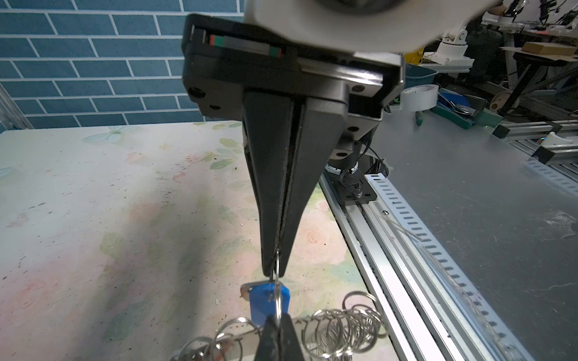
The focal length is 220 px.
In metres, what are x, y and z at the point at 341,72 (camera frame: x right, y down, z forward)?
(0.022, -0.042, 0.096)

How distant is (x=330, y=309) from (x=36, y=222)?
44.8cm

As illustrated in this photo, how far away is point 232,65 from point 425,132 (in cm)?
65.4

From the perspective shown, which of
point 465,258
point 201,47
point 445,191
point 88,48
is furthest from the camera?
point 88,48

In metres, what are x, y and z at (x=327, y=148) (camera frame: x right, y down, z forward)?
(0.016, -0.012, 0.093)

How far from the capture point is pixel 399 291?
0.27m

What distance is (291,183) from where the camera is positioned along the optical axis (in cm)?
9.5

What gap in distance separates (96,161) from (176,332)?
394 mm

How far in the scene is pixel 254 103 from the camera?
8.8cm

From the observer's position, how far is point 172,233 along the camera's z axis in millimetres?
307

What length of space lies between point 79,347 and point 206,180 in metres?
0.27

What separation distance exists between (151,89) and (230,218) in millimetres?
455

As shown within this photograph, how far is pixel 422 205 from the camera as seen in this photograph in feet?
1.29

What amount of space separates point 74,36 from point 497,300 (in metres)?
0.88

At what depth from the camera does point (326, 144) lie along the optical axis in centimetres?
9.3

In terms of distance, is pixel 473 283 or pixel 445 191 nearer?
pixel 473 283

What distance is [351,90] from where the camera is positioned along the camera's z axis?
10.4 centimetres

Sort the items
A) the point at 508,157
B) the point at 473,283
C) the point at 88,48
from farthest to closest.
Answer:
the point at 508,157 → the point at 88,48 → the point at 473,283

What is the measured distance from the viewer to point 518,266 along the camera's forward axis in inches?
12.37

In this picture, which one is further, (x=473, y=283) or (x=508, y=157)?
(x=508, y=157)

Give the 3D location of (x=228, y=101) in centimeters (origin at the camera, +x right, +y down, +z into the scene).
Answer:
(-2.8, -3.3, 9.8)

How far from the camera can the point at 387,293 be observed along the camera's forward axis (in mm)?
272
